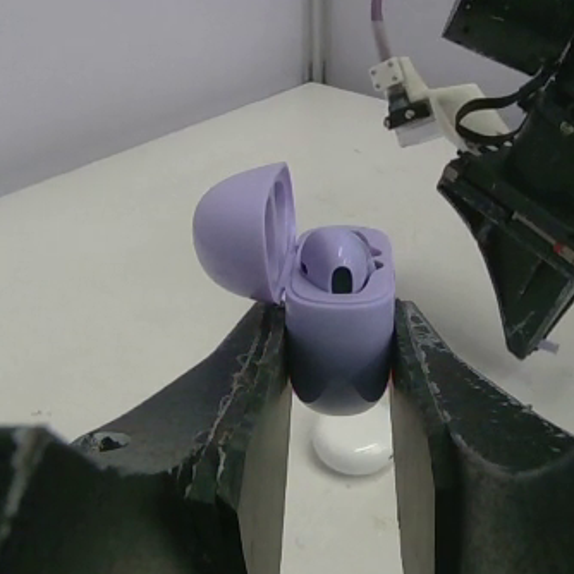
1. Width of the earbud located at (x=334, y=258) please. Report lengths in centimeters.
From the image, the width of the earbud located at (x=334, y=258) is estimated at 1.4 cm.
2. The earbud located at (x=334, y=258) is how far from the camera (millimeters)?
The camera is separated from the earbud located at (x=334, y=258) by 122 mm.
